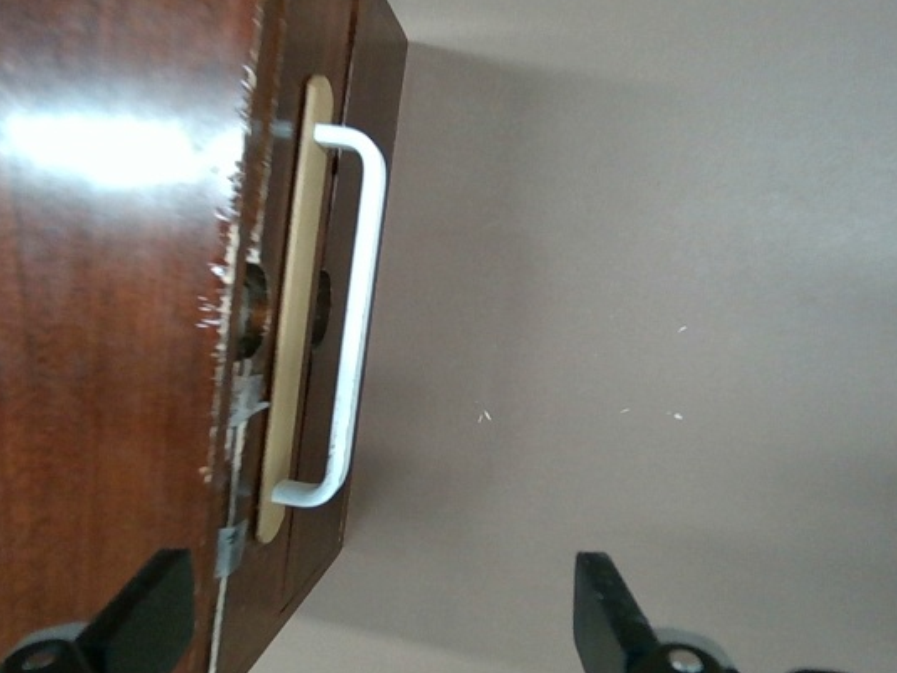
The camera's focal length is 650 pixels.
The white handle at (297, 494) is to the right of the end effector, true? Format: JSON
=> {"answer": false}
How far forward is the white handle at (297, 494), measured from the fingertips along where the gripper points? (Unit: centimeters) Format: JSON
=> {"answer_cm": 12.1}
